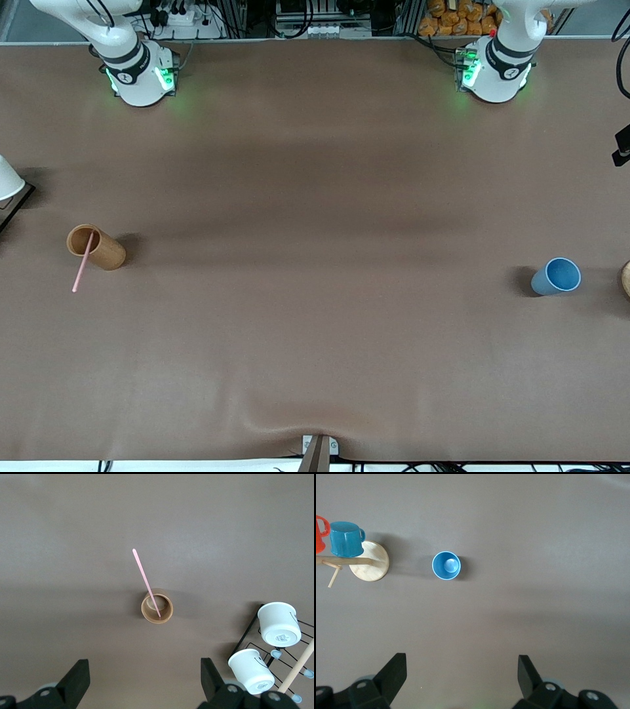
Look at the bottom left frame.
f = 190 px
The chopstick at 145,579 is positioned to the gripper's left.
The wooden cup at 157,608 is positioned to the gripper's right.
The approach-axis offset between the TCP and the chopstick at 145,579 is 17.4 inches.
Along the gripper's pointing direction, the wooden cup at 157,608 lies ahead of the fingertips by 16.3 inches.
